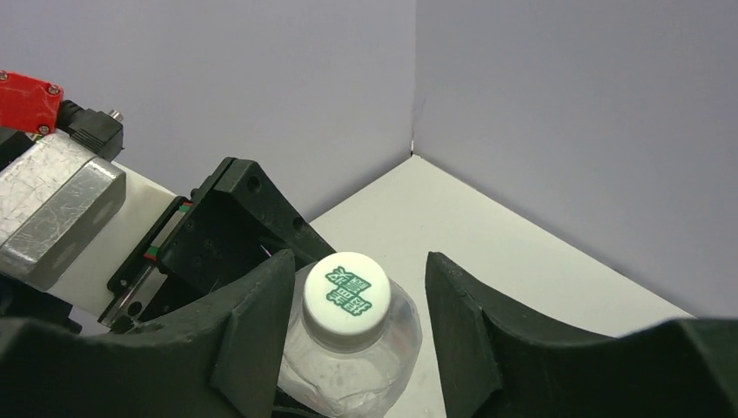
Query: Can you tell me whether the surface at (480, 374) or the surface at (276, 100) is closer to the camera?
a. the surface at (276, 100)
b. the surface at (480, 374)
Result: b.
Query: How far away does the surface at (376, 387) sit from the point where this was shot?
a. 73 millimetres
b. 144 millimetres
Result: b.
Query: I need to know which is nearer the camera, the surface at (727, 159) or the surface at (132, 297).
a. the surface at (132, 297)
b. the surface at (727, 159)
Result: a.
Query: Is the camera more than 88 millimetres away from the surface at (258, 252)?
a. Yes
b. No
Result: a.
Query: So how far away from us is the surface at (674, 142) in this picture?
a. 954 millimetres
b. 338 millimetres
c. 568 millimetres
Result: c.
Query: The surface at (258, 252) is how far from the surface at (727, 159)?
a. 3193 millimetres
b. 667 millimetres
c. 1459 millimetres
d. 305 millimetres
Result: b.
